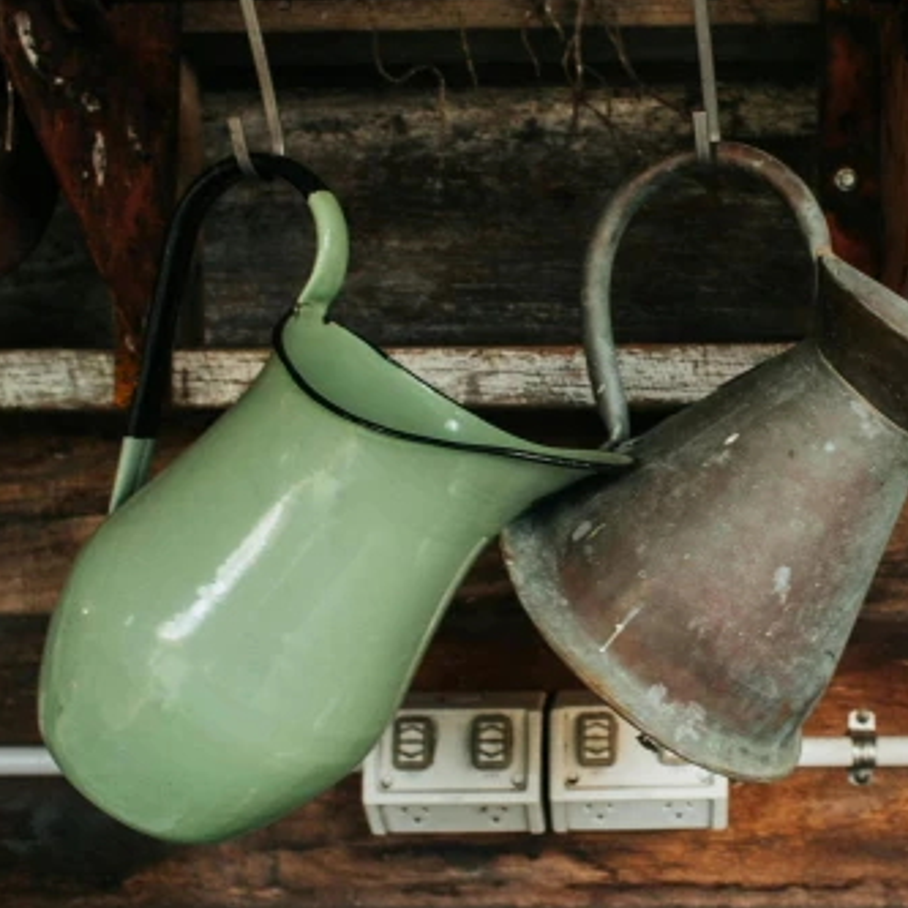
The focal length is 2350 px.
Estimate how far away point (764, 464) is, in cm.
115.0
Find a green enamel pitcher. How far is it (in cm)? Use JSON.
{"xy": [271, 560], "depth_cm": 115.4}
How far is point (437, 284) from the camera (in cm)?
155.0
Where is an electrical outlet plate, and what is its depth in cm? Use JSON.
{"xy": [459, 767], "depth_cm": 147.4}
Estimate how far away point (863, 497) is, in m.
1.151
